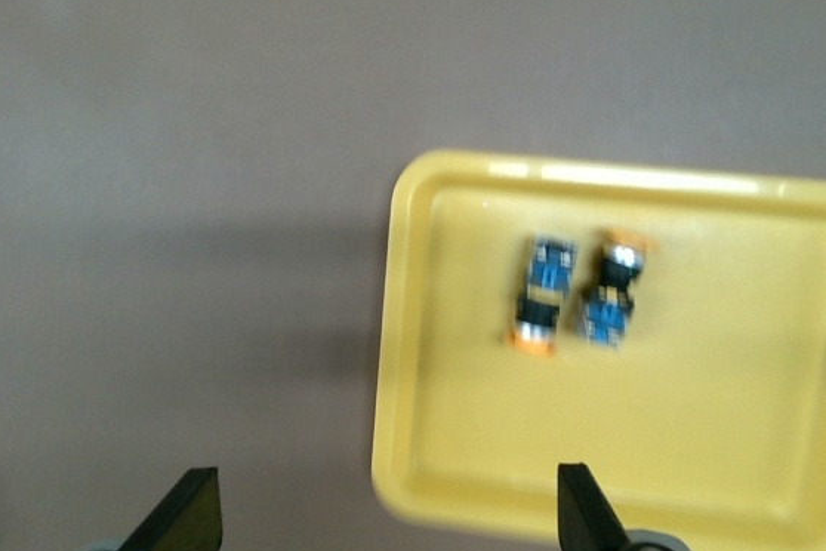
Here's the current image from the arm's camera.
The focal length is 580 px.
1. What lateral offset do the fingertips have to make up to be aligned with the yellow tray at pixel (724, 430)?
22.7 centimetres right
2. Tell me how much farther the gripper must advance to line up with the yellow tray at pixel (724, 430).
23.5 centimetres
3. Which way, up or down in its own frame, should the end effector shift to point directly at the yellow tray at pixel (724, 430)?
down
